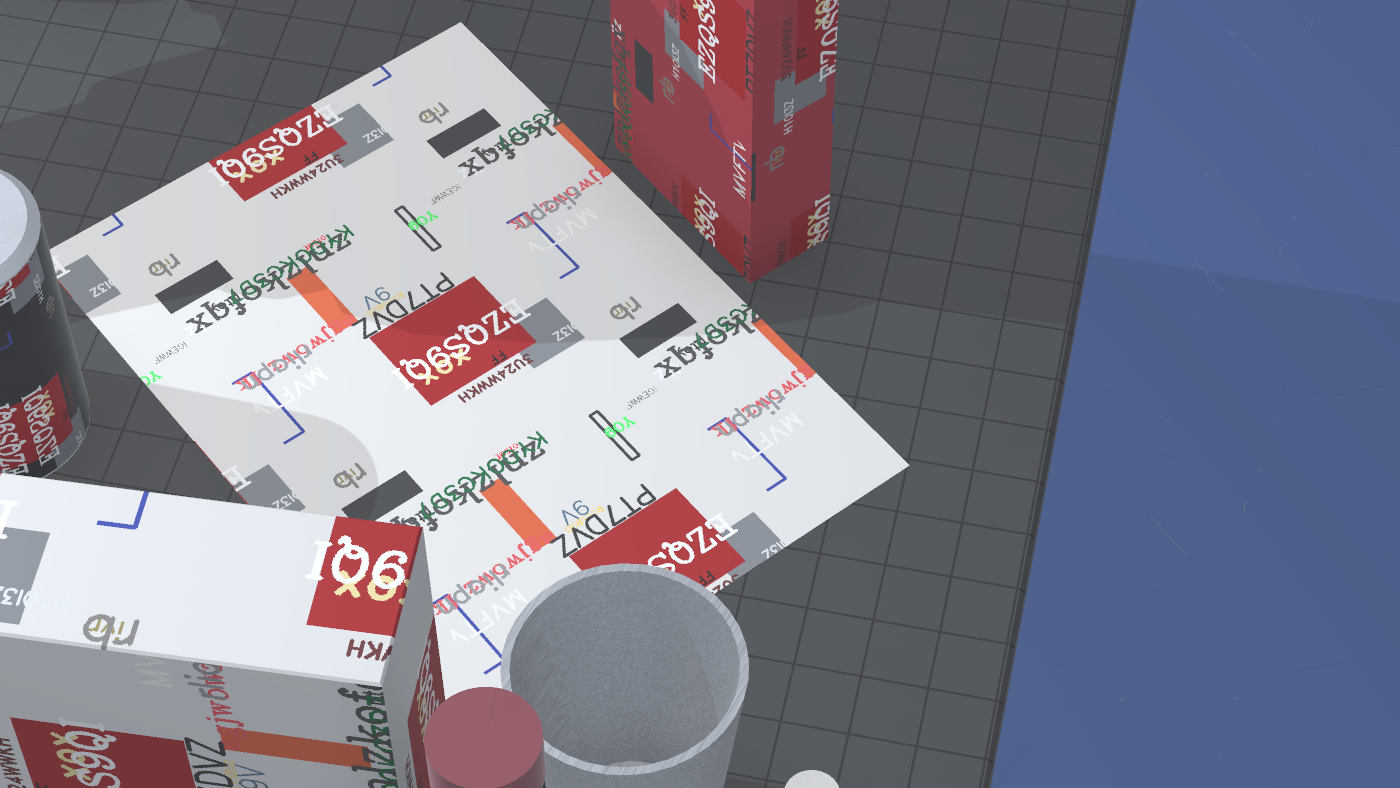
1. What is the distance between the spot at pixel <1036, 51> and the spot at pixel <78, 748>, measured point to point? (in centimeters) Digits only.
61
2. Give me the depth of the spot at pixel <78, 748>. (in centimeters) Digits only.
89
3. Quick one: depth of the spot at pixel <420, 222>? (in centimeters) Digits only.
130
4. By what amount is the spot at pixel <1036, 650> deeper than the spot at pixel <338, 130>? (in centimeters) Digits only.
75
